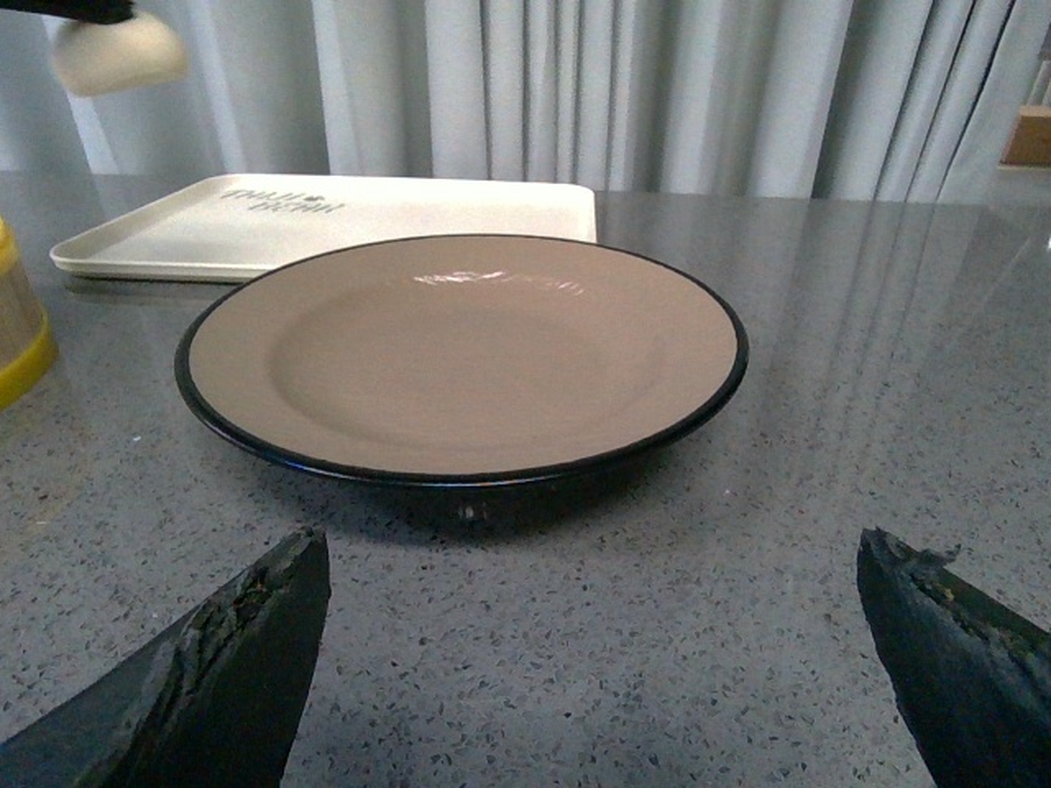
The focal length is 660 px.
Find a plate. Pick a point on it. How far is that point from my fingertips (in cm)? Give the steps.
Where the fingertips would meet: pixel (577, 548), depth: about 10.0 cm
Plate: pixel (436, 360), depth: about 30.7 cm
Forward = object depth - fingertip depth = 30.7 - 10.0 = 20.7 cm
Right of the fingertips: about -5.0 cm
Down from the fingertips: about -4.2 cm
Straight-line distance = sqrt(forward^2 + right^2 + down^2) = sqrt(20.7^2 + (-5.0)^2 + (-4.2)^2) = 21.7 cm
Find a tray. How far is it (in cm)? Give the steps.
Position in the image: (232, 229)
Opposite edges: (96, 228), (595, 228)
Apparent span = 595 - 96 = 499 px
Actual span: about 38.7 cm
Depth = focal length * actual span / apparent span = 660 * 38.7 / 499 = 51.2 cm
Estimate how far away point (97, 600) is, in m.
0.20
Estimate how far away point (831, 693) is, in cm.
17.8
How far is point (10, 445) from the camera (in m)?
0.27
